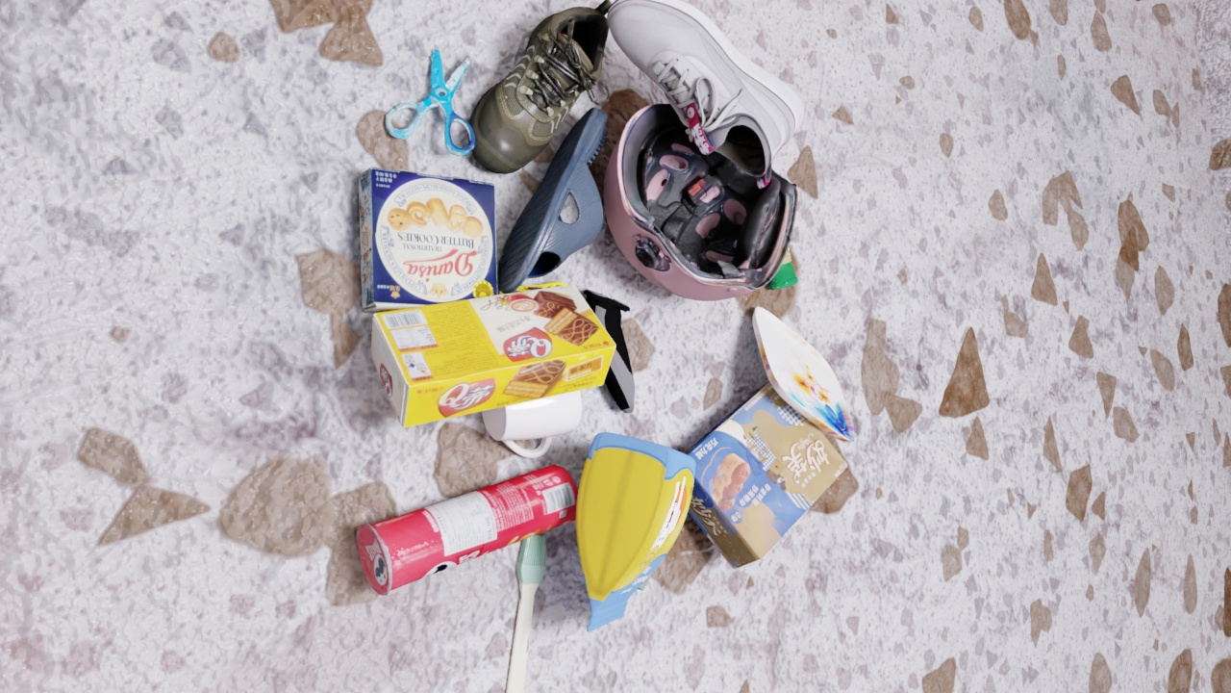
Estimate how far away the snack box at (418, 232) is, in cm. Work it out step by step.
Edges: (408, 171), (408, 307)
Actual size across the line of sight ≈ 14.4 cm
Apparent size = 307 - 171 = 136 px
Focal length ≈ 880 px
Distance from the camera = focal length × actual size / apparent size = 880 × 14.4 / 136 = 93.2 cm
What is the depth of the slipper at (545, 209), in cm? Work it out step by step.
Edges: (605, 113), (500, 292)
Actual size across the line of sight ≈ 23.7 cm
Apparent size = √((605 - 500)² + (292 - 113)²) = 208 px
Distance from the camera = focal length × actual size / apparent size = 880 × 23.7 / 208 = 100.3 cm
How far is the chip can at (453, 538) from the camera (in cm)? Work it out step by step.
Edges: (361, 564), (576, 494)
Actual size across the line of sight ≈ 23.8 cm
Apparent size = √((576 - 361)² + (564 - 494)²) = 226 px
Distance from the camera = focal length × actual size / apparent size = 880 × 23.8 / 226 = 92.7 cm
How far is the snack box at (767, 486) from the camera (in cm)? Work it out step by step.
Edges: (814, 424), (707, 536)
Actual size across the line of sight ≈ 20.0 cm
Apparent size = √((814 - 707)² + (536 - 424)²) = 155 px
Distance from the camera = focal length × actual size / apparent size = 880 × 20.0 / 155 = 113.5 cm
